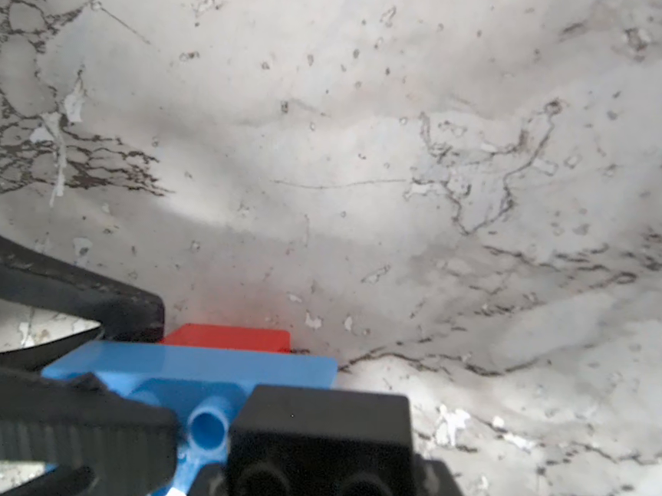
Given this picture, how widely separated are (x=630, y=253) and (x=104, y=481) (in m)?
0.127

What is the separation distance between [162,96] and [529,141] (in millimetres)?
101

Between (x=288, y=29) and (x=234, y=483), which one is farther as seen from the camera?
(x=288, y=29)

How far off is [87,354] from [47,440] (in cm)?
4.2

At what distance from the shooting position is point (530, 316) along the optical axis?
13.7 cm

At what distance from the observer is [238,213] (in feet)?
0.473

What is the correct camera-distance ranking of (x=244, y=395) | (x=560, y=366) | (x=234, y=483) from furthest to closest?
(x=560, y=366)
(x=244, y=395)
(x=234, y=483)

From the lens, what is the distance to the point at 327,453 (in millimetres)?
80

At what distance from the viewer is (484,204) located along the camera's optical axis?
0.444 feet

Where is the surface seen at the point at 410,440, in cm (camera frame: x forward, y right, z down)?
(8.1, 1.2, 2.7)

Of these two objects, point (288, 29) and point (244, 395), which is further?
point (288, 29)

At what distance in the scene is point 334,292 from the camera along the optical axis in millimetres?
143

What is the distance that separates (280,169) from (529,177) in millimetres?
65

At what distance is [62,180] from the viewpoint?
0.150 metres

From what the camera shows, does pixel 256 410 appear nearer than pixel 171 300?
Yes

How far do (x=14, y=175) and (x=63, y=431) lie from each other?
0.328 feet

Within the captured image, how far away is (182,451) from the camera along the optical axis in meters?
0.108

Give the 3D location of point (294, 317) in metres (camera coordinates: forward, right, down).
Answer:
(0.145, -0.010, 0.018)

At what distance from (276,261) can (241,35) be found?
6.0 cm

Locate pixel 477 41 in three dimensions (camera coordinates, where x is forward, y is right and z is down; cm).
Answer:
(13.2, 3.8, -5.0)

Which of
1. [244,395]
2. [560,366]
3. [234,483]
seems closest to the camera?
[234,483]

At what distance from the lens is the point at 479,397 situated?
140 mm

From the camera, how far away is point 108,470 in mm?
93
